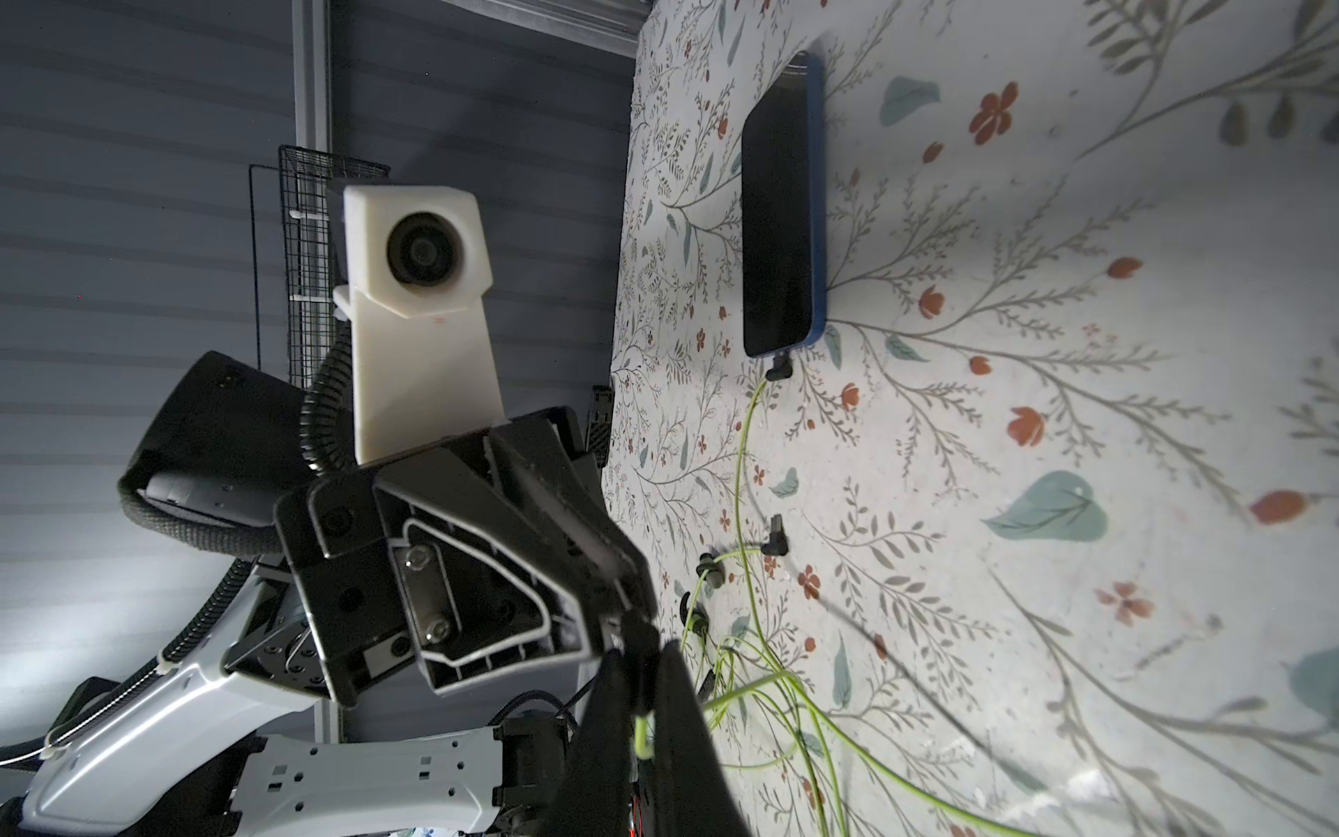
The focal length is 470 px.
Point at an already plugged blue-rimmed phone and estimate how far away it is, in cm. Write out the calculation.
Position in the image: (783, 207)
Opposite edges: (782, 70), (784, 350)
Size in pixels = √((784 - 782)² + (350 - 70)²) = 280 px
Real size ≈ 14.7 cm
Distance from the camera = focal length × real size / size in pixels = 470 × 14.7 / 280 = 24.7 cm
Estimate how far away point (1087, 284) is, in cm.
13.3
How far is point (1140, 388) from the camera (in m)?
0.12
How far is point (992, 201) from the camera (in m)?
0.16
